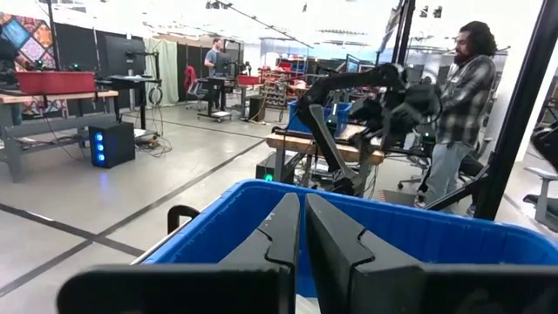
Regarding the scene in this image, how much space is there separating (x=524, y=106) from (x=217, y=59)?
595.1 cm

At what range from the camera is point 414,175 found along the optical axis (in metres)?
3.80

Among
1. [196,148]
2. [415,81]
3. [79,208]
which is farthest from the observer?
[196,148]

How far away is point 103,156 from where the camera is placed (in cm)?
337.2

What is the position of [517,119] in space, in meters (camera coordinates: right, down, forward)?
(0.522, -0.089, 0.616)

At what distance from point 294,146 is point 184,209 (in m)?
1.18

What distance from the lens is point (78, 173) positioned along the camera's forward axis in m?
3.20

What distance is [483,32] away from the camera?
2020mm

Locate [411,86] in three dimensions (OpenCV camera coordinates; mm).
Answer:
(315, -175, 680)

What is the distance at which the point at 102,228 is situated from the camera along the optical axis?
2.27 metres

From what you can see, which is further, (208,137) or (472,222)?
(208,137)

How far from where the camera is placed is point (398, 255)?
0.205 feet

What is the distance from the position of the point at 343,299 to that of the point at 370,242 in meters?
0.01

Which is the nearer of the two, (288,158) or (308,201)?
(308,201)

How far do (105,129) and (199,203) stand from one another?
5.068ft

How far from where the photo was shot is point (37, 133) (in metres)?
2.95

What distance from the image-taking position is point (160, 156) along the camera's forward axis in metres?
3.95
